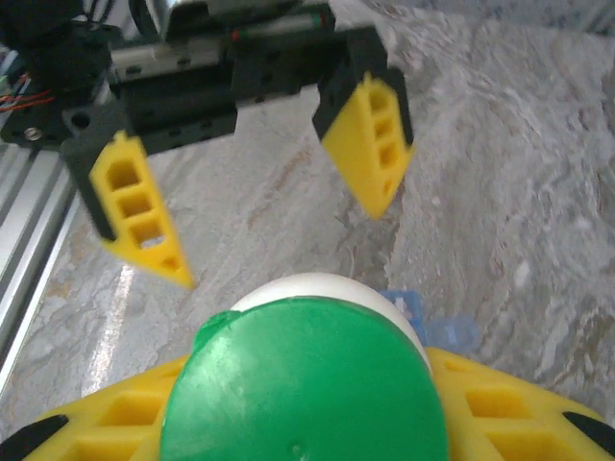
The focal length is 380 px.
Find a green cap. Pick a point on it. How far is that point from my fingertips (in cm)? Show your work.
Where the fingertips would meet: at (313, 372), depth ≈ 9.3 cm
Green cap: at (295, 378), depth ≈ 5.2 cm
Forward = object depth − fingertip depth = 5.2 − 9.3 = -4.1 cm
Right of the fingertips ≈ -0.3 cm
Down from the fingertips ≈ -1.5 cm
Straight-line distance = √(forward² + right² + down²) = √((-4.1)² + (-0.3)² + (-1.5)²) = 4.4 cm
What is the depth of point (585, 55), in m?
0.571
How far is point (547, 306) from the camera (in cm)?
36.9
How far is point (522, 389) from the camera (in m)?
0.070
